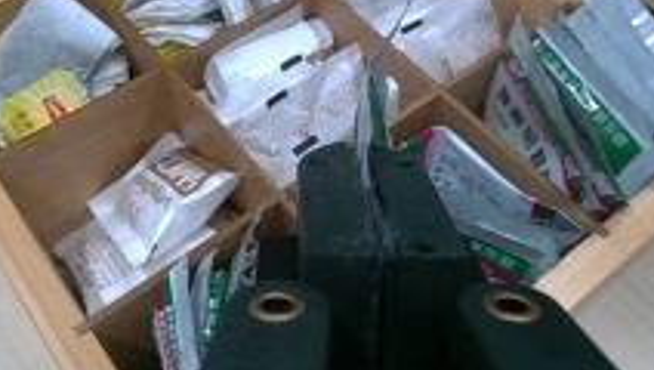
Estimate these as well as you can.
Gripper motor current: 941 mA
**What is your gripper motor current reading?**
Your gripper motor current reads 941 mA.

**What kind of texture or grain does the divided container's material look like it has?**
Wood

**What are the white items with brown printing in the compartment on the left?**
Small sealed packets

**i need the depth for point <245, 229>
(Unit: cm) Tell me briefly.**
Around 20.3 centimeters.

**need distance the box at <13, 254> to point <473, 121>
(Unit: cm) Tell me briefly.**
Looks like 15.2 centimeters.

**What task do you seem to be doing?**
Picking up or sorting packets

